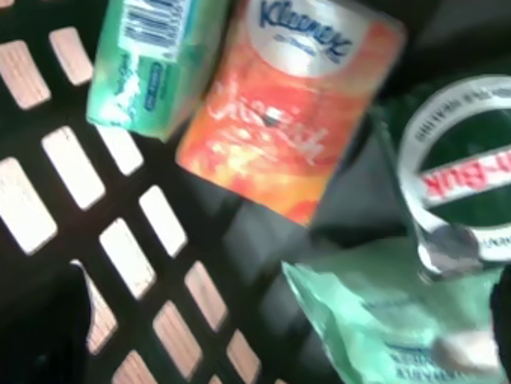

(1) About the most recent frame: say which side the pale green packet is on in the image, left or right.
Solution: right
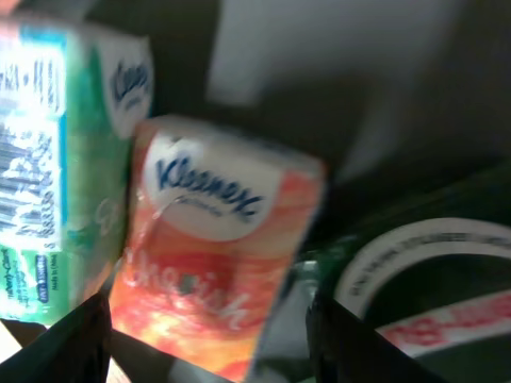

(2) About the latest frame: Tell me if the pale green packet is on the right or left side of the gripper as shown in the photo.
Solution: left
